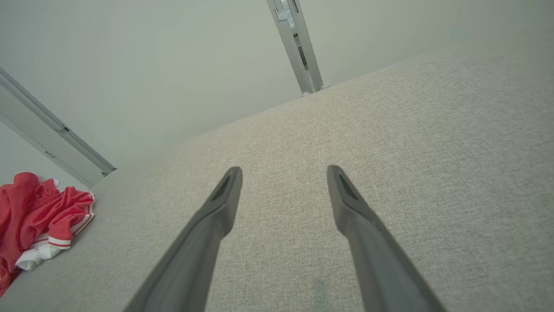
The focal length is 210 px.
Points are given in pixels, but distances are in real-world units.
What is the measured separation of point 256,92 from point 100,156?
2.682 ft

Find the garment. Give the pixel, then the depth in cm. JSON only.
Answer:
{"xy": [39, 212], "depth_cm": 37.3}

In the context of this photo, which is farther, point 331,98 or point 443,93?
point 331,98

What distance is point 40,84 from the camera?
0.75 m

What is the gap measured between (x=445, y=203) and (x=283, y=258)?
0.14 m

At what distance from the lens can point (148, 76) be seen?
0.72 m

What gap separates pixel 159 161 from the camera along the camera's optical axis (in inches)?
18.17

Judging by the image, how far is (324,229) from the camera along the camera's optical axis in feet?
0.63

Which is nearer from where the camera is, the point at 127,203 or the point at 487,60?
the point at 487,60

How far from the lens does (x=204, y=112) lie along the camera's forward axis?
80.3cm

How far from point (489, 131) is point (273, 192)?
0.728 feet

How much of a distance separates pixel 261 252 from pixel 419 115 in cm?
23.1

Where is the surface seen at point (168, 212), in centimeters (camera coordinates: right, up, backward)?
(-15.4, -8.2, -30.2)

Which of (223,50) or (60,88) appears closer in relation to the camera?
(223,50)

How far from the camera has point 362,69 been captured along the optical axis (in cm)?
67.4

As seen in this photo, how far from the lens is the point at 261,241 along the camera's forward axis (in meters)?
0.21

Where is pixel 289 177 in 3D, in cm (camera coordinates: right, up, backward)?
(1.5, -2.6, -25.5)

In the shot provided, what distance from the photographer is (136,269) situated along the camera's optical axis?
9.90 inches
